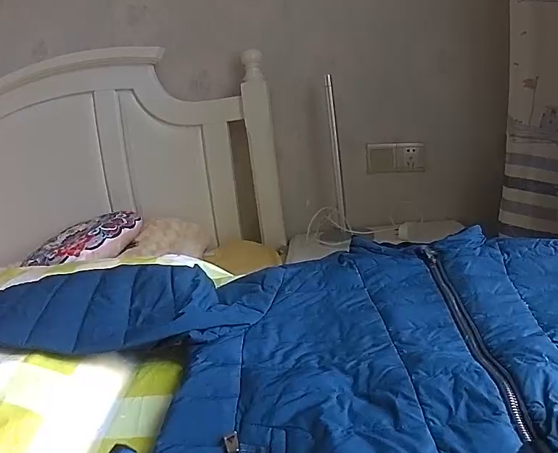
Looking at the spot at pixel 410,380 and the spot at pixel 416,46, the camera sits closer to the spot at pixel 410,380.
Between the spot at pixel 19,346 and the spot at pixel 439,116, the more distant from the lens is the spot at pixel 439,116.
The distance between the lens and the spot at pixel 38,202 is 51.5 in.
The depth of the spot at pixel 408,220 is 51.7 in.
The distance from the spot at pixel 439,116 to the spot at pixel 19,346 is 47.6 in.
